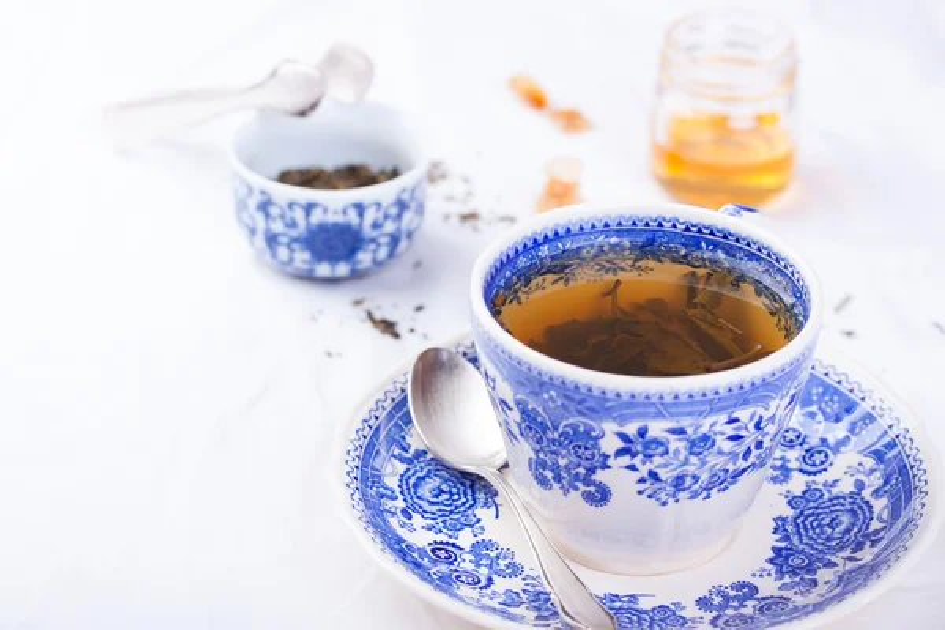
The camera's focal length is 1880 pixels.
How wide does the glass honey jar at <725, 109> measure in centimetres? ~5.1 centimeters
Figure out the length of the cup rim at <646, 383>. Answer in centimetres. ~8.4 centimeters
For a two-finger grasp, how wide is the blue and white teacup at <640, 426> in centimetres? ~9.1 centimeters
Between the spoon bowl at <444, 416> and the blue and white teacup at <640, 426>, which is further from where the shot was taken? the spoon bowl
